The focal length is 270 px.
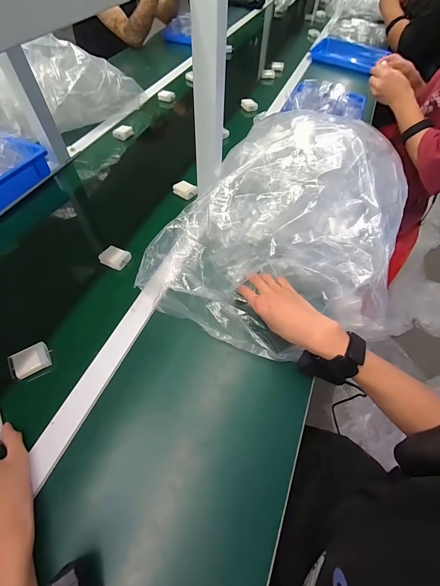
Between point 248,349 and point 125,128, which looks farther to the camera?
point 125,128

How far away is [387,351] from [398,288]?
410mm

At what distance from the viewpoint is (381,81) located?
0.716 m

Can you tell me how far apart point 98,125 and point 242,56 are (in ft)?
5.569

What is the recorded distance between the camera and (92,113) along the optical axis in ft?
2.646

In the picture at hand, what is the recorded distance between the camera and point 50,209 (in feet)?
2.378

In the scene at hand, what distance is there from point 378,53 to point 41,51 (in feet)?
4.739

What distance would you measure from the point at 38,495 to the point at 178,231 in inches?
16.56

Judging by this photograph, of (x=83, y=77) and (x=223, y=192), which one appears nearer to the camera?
(x=223, y=192)

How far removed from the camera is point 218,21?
0.369 meters

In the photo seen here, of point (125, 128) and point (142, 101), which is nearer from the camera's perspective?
point (125, 128)

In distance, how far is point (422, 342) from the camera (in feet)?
4.508

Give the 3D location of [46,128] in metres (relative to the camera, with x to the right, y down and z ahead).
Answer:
(-0.412, -0.390, 0.648)

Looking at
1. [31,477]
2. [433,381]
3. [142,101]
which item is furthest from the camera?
[433,381]

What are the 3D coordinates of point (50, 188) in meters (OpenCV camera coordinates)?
(-0.440, -0.272, 0.709)

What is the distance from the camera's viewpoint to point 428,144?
0.679 metres

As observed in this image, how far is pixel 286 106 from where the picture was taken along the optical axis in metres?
0.874

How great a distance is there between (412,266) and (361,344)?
1294 millimetres

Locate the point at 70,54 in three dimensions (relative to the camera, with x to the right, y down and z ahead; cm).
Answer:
(-42.7, -68.2, 78.0)

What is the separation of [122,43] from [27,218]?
1007 millimetres

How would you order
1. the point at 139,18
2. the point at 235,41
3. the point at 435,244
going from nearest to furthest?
1. the point at 139,18
2. the point at 435,244
3. the point at 235,41

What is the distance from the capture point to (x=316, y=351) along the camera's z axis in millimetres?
389

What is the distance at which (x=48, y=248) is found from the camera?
73.9 centimetres
